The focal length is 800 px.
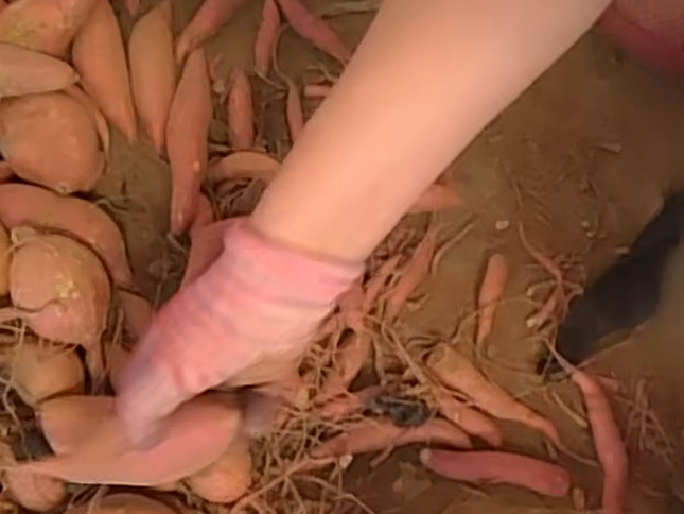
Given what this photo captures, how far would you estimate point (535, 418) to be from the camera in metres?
0.532

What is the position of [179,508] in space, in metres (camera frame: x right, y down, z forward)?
(-0.100, 0.154, 0.493)

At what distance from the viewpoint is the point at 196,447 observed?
395 millimetres

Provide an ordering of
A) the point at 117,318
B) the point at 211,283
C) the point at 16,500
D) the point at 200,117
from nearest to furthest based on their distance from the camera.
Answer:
the point at 211,283 < the point at 16,500 < the point at 117,318 < the point at 200,117

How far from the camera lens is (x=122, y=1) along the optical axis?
2.162 ft

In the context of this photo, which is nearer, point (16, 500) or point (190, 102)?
point (16, 500)

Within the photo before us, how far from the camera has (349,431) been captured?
509 millimetres

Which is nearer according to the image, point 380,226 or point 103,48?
point 380,226

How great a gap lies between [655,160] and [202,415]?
42.2 cm

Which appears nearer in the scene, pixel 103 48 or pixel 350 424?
pixel 350 424

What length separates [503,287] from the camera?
564 mm

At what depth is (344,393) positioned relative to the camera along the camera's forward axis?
0.523m

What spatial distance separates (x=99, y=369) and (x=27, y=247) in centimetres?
9.1

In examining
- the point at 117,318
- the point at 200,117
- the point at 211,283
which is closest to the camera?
the point at 211,283

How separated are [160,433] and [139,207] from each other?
9.97 inches

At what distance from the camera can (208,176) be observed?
0.591m

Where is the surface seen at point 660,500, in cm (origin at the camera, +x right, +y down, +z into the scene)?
(20.2, 15.4, 51.4)

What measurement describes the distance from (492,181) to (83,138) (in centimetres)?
30.1

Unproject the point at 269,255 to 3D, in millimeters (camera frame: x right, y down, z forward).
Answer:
(-32, -1, 351)

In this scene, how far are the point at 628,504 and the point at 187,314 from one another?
32.5cm

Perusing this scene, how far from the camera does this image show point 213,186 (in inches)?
23.47

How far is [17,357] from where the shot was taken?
503mm

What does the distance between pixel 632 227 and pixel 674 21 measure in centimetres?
16.1
